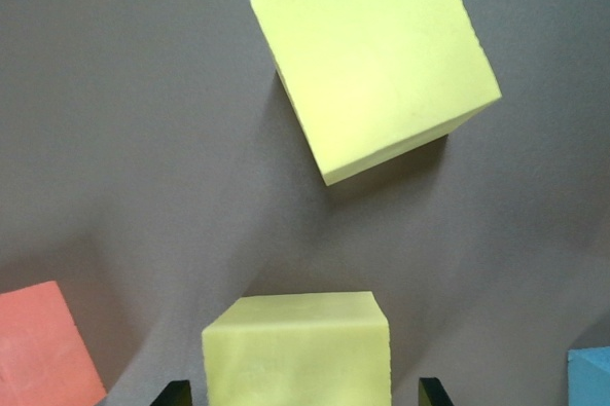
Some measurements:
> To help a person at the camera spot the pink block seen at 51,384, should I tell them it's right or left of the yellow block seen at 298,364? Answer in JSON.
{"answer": "left"}
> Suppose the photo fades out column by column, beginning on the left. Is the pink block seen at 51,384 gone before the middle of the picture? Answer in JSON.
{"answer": "yes"}
